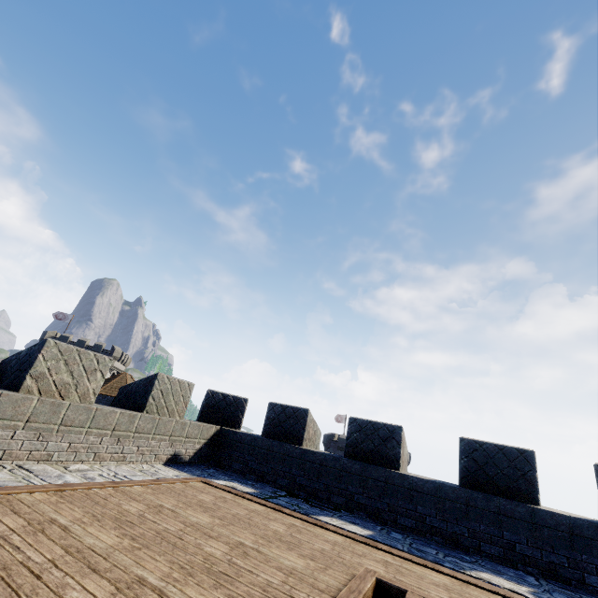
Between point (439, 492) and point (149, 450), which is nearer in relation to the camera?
point (439, 492)

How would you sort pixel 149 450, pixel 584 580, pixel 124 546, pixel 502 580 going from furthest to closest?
pixel 149 450
pixel 584 580
pixel 502 580
pixel 124 546

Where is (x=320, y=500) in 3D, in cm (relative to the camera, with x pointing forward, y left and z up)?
(703, -52, -473)

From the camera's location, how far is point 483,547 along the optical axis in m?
5.56

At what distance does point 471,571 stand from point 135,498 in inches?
207

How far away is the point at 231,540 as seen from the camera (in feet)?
12.4

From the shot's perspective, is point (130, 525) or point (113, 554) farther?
point (130, 525)

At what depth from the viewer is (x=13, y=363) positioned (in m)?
5.53

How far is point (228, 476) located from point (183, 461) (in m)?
1.30

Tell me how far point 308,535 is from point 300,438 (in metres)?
3.54

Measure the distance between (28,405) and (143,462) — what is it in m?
2.83

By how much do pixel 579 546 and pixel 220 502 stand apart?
618cm

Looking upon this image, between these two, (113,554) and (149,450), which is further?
(149,450)

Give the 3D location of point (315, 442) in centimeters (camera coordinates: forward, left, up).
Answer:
(871, -48, -418)

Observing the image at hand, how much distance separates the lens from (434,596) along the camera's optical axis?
3.48 meters

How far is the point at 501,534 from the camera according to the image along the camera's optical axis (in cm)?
553

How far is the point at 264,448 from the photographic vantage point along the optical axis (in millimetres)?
8148

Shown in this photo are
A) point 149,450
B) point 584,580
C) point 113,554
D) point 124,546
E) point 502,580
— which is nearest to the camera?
point 113,554

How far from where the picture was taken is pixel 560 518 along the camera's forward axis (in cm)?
531

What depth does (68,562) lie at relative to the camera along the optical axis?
8.49 ft

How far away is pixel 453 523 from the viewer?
5875 mm

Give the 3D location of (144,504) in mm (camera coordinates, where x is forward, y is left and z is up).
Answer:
(4387, 2269, -3009)

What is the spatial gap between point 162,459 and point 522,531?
7.61 metres
